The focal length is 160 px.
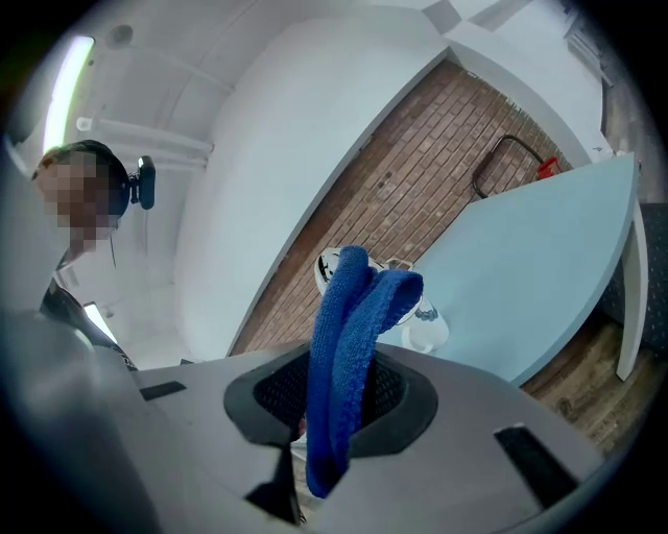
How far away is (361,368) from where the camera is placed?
0.075 metres

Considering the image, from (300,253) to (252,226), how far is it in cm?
41.4

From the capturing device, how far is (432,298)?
0.406 metres

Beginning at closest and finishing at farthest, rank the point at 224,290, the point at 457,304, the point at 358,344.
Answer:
1. the point at 358,344
2. the point at 457,304
3. the point at 224,290

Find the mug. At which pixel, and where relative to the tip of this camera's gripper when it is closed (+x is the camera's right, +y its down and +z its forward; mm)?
[430,330], offset (176, 64, 132)

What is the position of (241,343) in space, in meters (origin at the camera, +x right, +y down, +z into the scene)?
(-1.171, 1.024, 1.709)

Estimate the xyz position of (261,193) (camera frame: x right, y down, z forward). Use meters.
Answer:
(-0.502, -0.483, 0.986)

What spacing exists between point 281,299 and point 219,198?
1.057 metres

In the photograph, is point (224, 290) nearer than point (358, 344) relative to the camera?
No

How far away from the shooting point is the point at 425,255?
774 mm

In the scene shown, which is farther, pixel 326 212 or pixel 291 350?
pixel 326 212

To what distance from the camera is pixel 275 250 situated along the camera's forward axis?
40.68 inches

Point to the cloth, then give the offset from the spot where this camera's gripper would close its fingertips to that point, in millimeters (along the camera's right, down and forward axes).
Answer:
(351,356), offset (16, -2, -28)

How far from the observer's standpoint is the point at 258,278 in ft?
3.765

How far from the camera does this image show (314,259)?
108.9 cm

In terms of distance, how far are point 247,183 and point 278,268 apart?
70.0 cm

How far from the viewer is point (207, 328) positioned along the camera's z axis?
5.795 ft

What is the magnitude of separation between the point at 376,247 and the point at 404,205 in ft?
0.955

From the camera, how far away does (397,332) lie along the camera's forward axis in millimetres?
434
